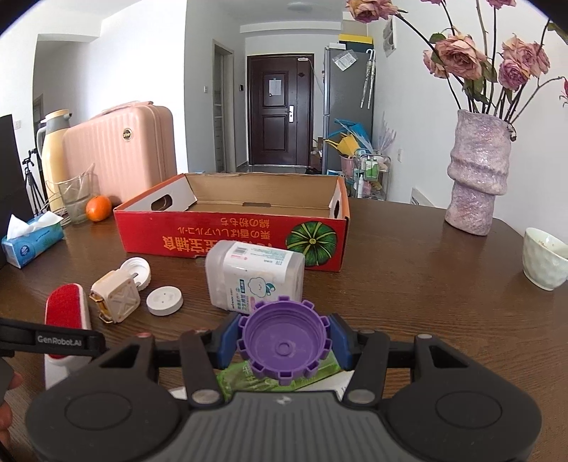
the purple cap @ (283, 343) grasp width - 1.8 in
the purple cap @ (283, 343) depth from viewpoint - 5.3 in
